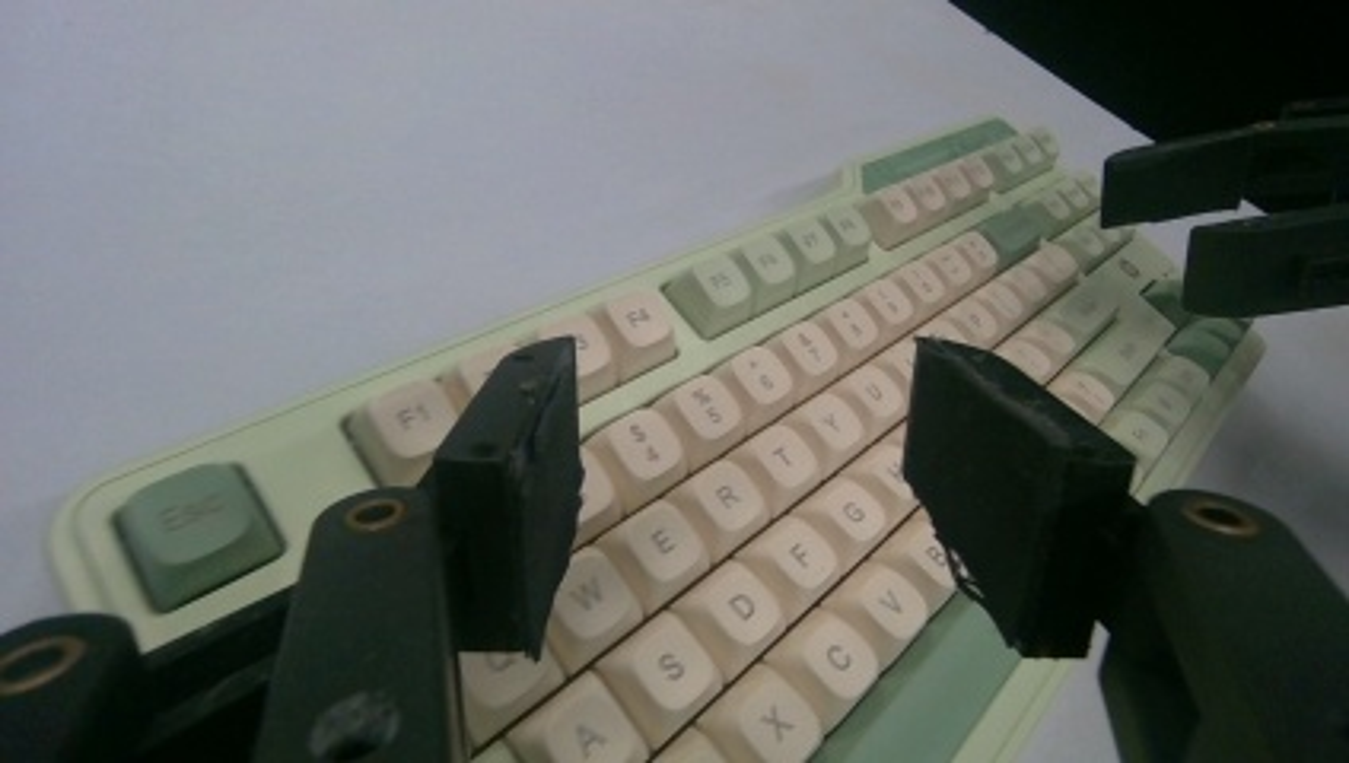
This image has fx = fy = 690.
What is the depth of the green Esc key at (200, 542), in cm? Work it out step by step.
True size: about 1.9 cm
Edge pixels: (169, 479), (222, 584)
Apparent size = sqrt((222 - 169)^2 + (584 - 479)^2) = 118 px
Depth = focal length * true size / apparent size = 690 * 1.9 / 118 = 11.1 cm
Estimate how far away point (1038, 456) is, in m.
0.072
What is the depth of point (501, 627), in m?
0.074
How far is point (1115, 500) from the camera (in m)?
0.069
